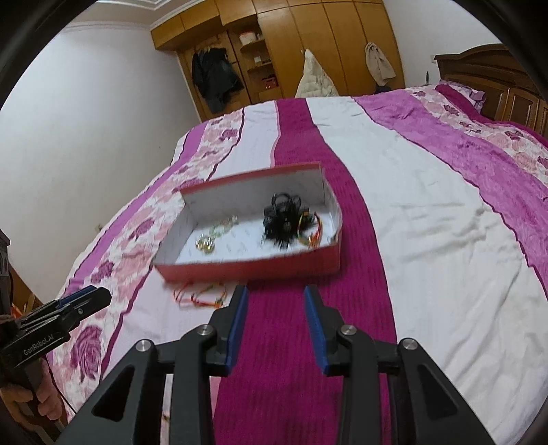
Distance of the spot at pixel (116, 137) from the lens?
56.1 in.
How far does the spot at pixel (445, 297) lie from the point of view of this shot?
6.8 in.
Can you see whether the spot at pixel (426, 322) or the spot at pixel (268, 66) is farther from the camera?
The spot at pixel (268, 66).
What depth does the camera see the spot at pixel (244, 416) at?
5.7 in.
